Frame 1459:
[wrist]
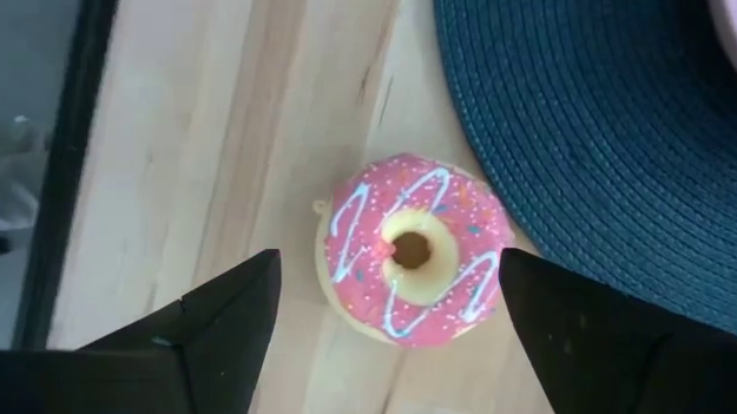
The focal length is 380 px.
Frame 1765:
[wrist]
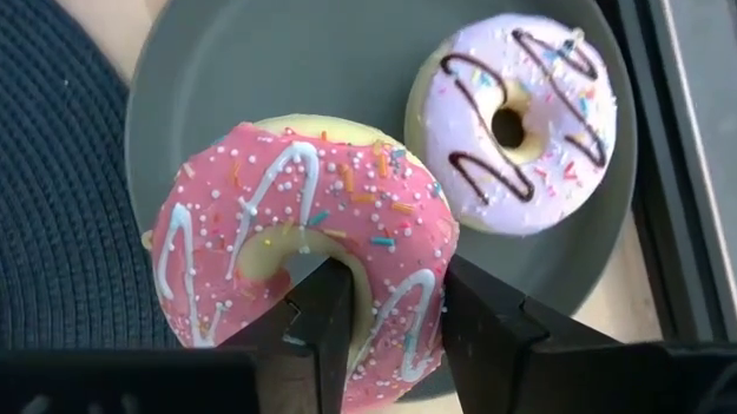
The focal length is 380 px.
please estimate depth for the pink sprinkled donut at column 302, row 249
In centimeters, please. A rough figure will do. 9 cm
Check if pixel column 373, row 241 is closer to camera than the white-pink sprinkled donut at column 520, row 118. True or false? true
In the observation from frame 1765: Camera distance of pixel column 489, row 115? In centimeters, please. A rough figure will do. 14 cm
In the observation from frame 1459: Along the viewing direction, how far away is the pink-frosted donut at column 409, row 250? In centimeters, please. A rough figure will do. 17 cm
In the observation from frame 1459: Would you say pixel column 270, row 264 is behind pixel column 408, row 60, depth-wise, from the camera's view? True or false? false
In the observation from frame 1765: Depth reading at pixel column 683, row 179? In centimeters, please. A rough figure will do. 16 cm
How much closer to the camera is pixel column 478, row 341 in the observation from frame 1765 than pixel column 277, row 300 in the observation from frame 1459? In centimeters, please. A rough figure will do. 3 cm
